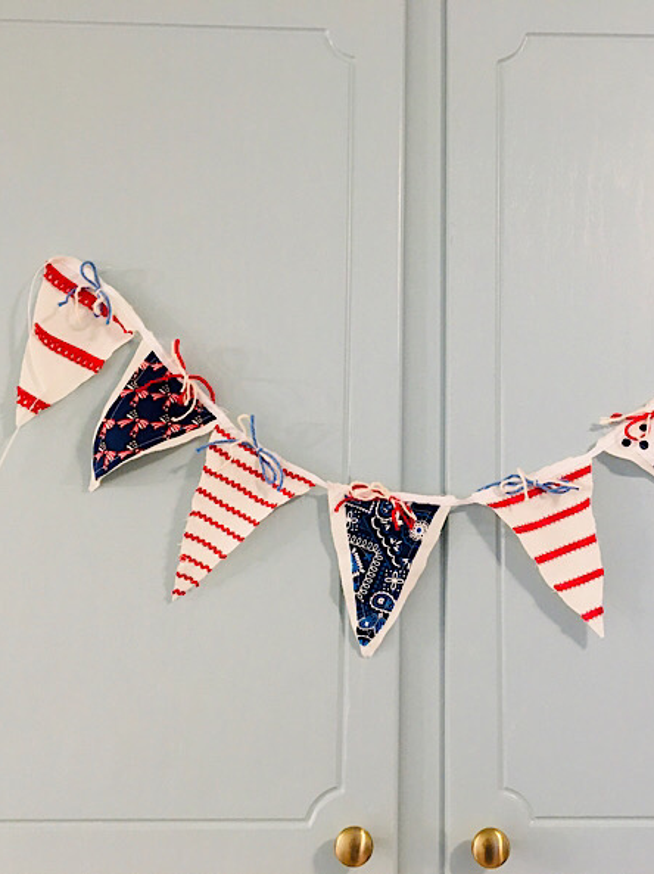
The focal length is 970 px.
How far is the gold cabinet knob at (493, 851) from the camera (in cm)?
100.7
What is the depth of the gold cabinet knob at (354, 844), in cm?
100.6
